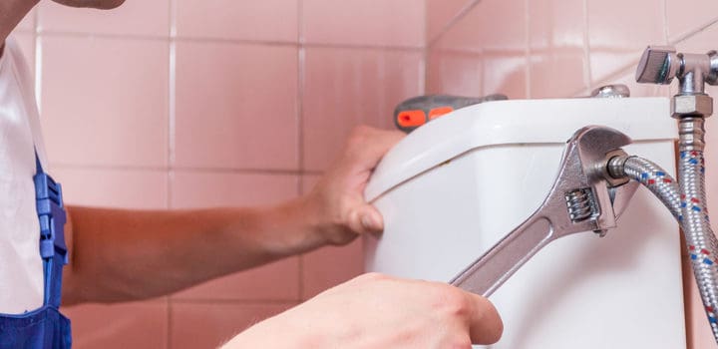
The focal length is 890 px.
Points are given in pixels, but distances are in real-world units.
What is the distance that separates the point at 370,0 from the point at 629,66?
0.70 meters

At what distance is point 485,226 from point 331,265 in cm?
75

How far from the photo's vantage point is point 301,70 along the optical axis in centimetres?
127

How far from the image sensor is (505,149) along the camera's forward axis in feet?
1.71

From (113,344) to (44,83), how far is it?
368 millimetres

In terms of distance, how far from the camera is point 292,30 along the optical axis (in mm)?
1273

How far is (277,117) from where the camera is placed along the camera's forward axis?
4.12 ft

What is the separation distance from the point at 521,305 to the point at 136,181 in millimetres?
819

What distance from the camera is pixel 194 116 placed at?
124cm

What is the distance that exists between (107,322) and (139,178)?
0.65ft

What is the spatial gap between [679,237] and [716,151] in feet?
0.19

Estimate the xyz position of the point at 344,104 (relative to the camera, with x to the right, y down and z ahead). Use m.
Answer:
(-0.02, -0.10, 1.28)

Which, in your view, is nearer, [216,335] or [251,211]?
[251,211]

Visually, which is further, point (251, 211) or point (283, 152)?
point (283, 152)

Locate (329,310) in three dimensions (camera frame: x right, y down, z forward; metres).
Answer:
(-0.01, 0.06, 0.41)

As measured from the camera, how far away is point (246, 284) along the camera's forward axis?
48.8 inches

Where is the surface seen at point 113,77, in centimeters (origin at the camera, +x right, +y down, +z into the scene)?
(-34, -13, 123)

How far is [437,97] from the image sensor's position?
31.7 inches

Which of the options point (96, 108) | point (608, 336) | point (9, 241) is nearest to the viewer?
point (608, 336)

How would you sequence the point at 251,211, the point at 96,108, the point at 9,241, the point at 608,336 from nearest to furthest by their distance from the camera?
the point at 608,336
the point at 9,241
the point at 251,211
the point at 96,108

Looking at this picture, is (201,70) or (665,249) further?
(201,70)

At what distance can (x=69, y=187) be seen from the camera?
1.21 meters

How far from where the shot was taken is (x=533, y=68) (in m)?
0.86
